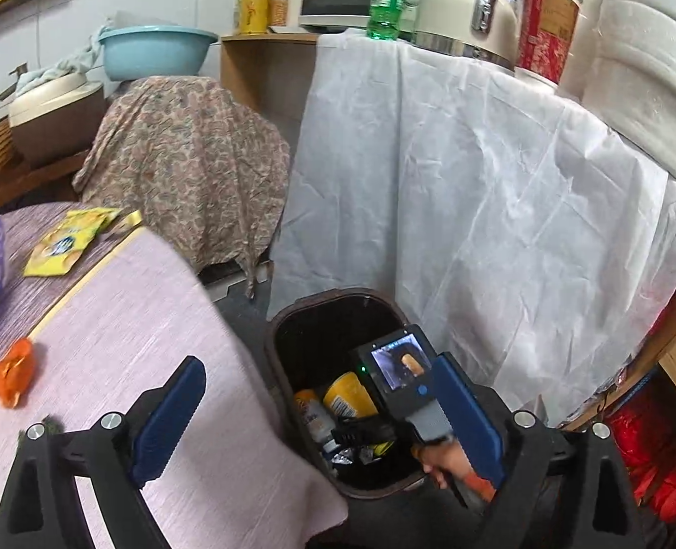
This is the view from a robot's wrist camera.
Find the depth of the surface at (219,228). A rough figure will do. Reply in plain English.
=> From the lens, the surface at (219,228) is about 85 centimetres away.
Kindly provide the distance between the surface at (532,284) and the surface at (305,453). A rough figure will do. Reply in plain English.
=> The 3D distance between the surface at (532,284) and the surface at (305,453) comes to 34 centimetres.
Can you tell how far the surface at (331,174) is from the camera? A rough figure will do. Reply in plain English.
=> The surface at (331,174) lies at roughly 58 centimetres from the camera.
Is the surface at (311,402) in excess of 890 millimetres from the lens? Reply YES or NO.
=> NO.
